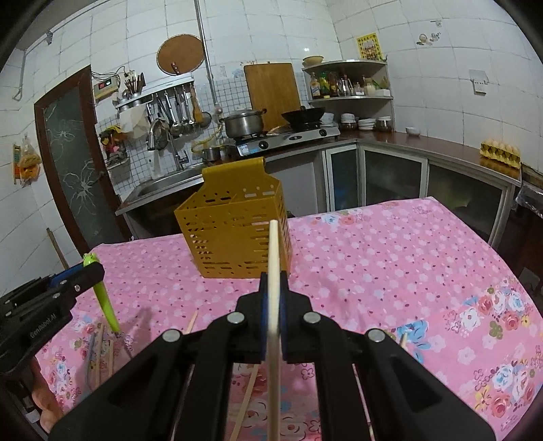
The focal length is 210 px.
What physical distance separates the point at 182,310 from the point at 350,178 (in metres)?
1.37

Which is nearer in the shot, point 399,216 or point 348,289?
point 348,289

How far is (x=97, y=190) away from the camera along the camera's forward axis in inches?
47.36

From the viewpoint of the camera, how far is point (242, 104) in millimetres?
1413

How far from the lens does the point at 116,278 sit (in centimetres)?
36.5

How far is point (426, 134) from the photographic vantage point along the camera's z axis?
46.92 inches

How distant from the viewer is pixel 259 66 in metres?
1.32

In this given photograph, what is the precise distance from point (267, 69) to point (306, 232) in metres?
1.57

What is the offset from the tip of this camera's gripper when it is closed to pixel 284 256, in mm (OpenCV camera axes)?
(17, 11, 163)

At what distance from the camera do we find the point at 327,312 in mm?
237

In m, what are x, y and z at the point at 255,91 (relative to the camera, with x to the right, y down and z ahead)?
(-0.130, -1.019, 1.393)

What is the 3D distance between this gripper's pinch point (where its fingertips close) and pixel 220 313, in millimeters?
175

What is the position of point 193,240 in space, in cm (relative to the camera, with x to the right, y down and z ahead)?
(-11.9, 2.7, 30.1)

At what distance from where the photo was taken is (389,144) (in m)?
1.02

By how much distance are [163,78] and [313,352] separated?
1692mm

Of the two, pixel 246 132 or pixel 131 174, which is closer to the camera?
pixel 246 132

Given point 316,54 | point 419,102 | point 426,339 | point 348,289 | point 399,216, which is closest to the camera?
point 426,339

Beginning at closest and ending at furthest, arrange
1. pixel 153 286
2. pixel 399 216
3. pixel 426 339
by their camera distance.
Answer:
pixel 426 339
pixel 153 286
pixel 399 216

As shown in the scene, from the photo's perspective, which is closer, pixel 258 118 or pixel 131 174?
pixel 258 118

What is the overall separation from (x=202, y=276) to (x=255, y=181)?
186 millimetres

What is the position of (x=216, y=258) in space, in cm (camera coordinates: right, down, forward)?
(-8.6, 5.4, 31.1)

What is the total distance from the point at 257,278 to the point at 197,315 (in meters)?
0.11

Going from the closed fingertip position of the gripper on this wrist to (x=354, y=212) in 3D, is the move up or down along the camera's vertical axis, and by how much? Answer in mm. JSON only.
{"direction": "up", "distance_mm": 58}

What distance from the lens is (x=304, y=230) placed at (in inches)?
16.06

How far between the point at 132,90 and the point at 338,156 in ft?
4.92

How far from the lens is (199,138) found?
1368 millimetres

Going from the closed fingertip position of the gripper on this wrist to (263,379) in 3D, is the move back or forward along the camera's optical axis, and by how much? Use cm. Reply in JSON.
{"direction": "forward", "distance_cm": 4.4}
